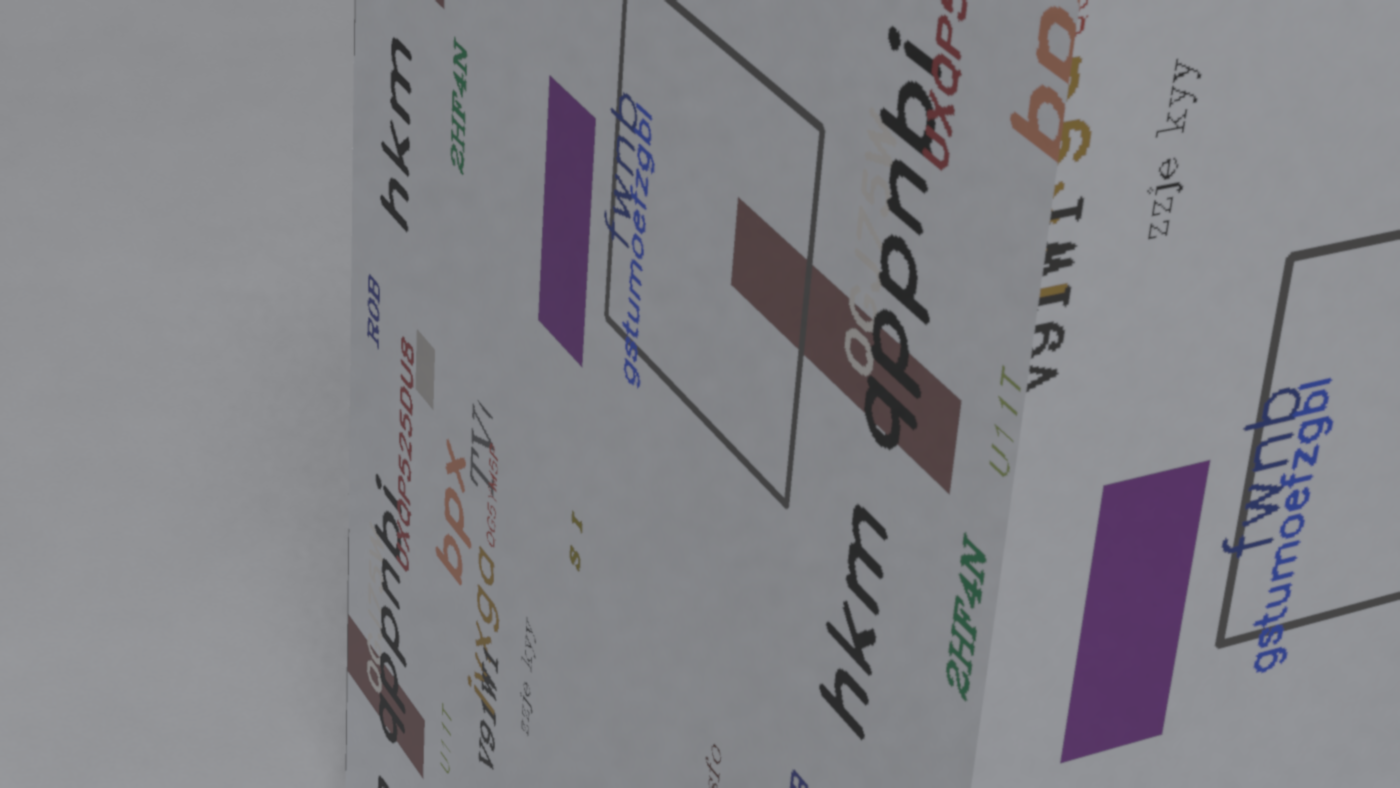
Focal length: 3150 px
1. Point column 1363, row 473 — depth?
Roughly 306 mm
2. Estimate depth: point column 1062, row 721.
Roughly 302 mm
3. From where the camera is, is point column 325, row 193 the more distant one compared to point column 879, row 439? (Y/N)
Y
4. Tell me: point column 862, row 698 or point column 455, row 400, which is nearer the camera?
Point column 862, row 698
